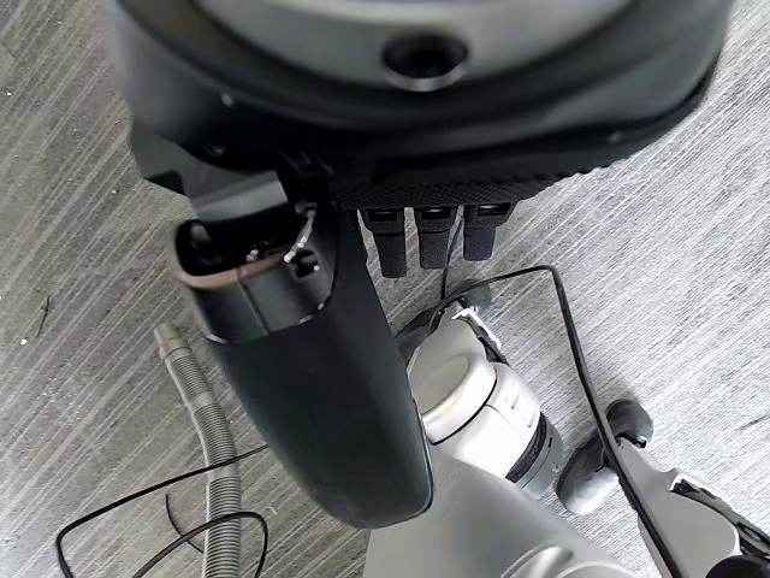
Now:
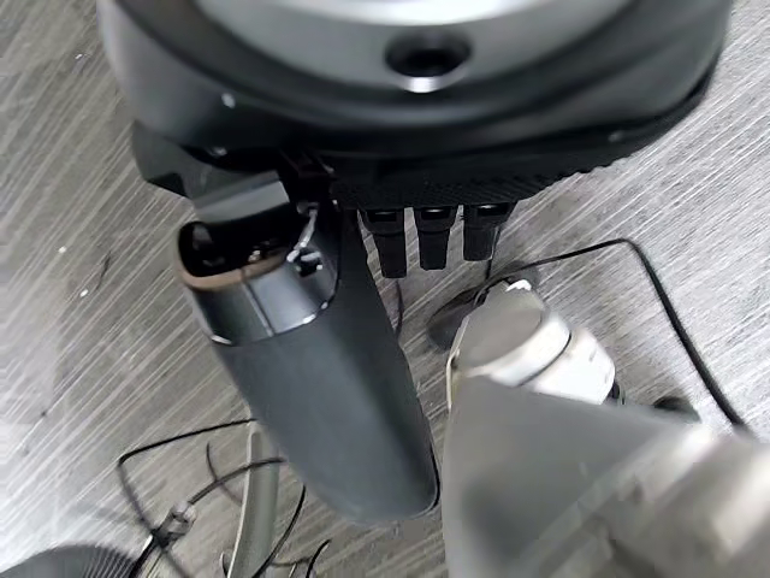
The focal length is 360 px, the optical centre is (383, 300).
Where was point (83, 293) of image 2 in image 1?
[23, 341]
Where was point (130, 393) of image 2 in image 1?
[79, 445]
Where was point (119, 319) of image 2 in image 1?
[63, 367]
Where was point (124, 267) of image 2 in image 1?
[65, 311]
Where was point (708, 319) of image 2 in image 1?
[648, 323]
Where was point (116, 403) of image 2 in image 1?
[64, 458]
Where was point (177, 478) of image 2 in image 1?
[136, 533]
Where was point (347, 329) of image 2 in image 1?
on the gripper
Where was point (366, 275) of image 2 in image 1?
on the gripper
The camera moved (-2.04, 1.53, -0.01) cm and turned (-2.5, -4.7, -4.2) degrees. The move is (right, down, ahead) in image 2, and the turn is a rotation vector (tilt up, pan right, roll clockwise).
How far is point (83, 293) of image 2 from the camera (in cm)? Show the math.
Match in image 1: (23, 341)
Lens distortion: small
Corrected for the turn = (23, 341) rotated by (2.5, 4.7, 4.2) degrees = (77, 299)
Parallax in x = 77 - 83 = -6 px, too small to triangulate
Estimated depth: about 80.2 cm
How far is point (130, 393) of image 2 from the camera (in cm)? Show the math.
Match in image 1: (79, 445)
Lens distortion: small
Corrected for the turn = (79, 445) rotated by (2.5, 4.7, 4.2) degrees = (122, 399)
Parallax in x = 122 - 130 = -8 px, too small to triangulate
Estimated depth: about 80.3 cm
